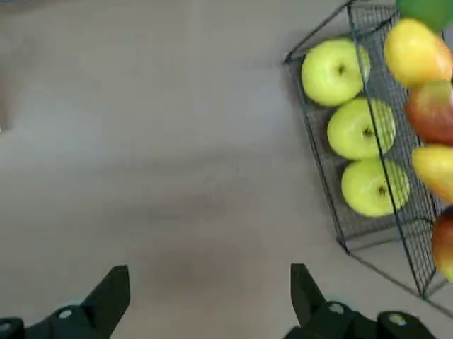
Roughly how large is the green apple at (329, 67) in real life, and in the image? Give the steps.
True span ≈ 10.6 cm
Edges: (324, 42), (337, 105)
Apparent span = √((337 − 324)² + (105 − 42)²) = 64 px
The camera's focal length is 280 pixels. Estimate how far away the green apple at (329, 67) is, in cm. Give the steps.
Depth = focal length × true span ÷ apparent span = 280 × 10.6 ÷ 64 = 46.4 cm
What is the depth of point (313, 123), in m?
0.557
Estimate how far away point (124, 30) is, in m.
0.558
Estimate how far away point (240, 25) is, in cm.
54.0
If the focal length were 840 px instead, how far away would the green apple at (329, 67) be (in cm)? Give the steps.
Depth = focal length × true span ÷ apparent span = 840 × 10.6 ÷ 64 = 139.1 cm
